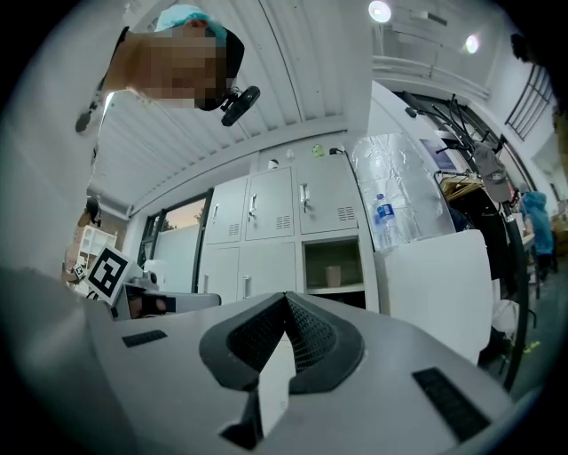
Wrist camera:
Prompt: Tell me how far it is between the spot at pixel <248, 257> and the spot at pixel <383, 176>. Answer in centimeters. Reply in plain English.
Response: Approximately 77.2 cm.

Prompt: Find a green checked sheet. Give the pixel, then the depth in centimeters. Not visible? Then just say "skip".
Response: skip

Prompt: Estimate depth: the lockers at <257, 221>. Answer in centimeters. Reply in plain English. Not visible? Then just say "skip".
Response: The camera is 68.2 cm from the lockers at <257, 221>.

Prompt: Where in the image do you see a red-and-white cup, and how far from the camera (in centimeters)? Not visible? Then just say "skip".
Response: skip

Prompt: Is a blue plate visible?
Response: Nope.

